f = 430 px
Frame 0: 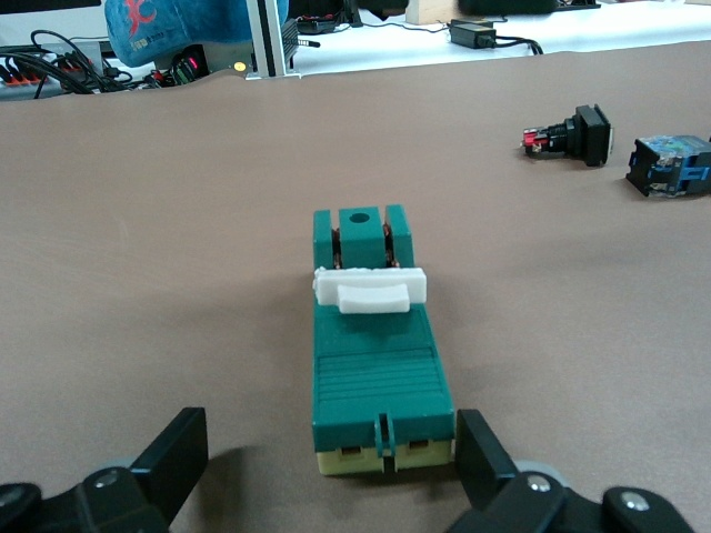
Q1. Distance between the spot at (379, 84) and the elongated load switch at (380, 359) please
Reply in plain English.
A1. It's about 51.1 centimetres.

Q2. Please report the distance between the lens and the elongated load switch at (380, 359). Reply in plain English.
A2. 14.5 centimetres from the camera.

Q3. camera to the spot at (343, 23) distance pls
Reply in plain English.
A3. Roughly 118.5 centimetres from the viewpoint.

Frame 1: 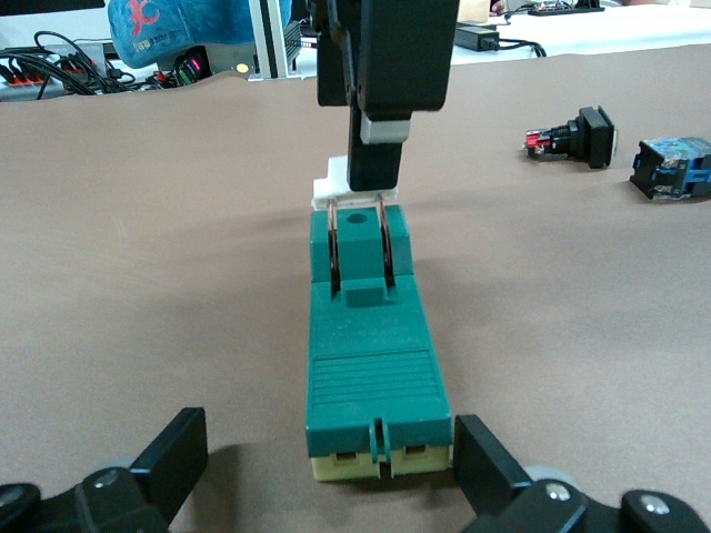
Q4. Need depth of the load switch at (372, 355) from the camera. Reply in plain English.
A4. 14.4 centimetres, roughly.

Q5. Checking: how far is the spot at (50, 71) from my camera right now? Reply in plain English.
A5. Depth: 61.8 centimetres.

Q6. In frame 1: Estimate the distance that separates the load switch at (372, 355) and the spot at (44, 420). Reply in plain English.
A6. ~13.2 centimetres

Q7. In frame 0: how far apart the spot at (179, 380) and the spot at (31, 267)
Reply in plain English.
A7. Around 15.4 centimetres, point to point.

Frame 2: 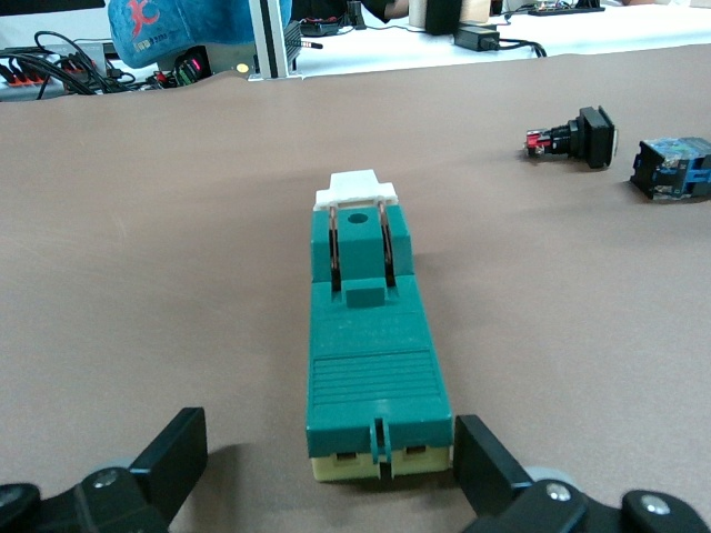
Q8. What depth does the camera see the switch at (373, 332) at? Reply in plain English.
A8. 15.2 centimetres or so.

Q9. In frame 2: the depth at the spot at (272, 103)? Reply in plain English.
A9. That's 52.8 centimetres.

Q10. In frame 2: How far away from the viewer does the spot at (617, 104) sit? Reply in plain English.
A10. I'd estimate 45.6 centimetres.

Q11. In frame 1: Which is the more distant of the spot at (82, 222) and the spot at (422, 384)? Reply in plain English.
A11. I think the spot at (82, 222).

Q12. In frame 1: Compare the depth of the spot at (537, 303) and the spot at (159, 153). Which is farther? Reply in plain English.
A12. It would be the spot at (159, 153).

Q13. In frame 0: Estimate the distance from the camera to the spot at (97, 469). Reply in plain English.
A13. I'd estimate 15.0 centimetres.

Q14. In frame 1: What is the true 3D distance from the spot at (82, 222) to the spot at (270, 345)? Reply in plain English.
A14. They're about 20.1 centimetres apart.

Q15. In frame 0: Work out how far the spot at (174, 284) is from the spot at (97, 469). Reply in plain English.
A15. I get 10.7 centimetres.

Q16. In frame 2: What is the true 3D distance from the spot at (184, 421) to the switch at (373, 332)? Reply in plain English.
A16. Just about 6.8 centimetres.

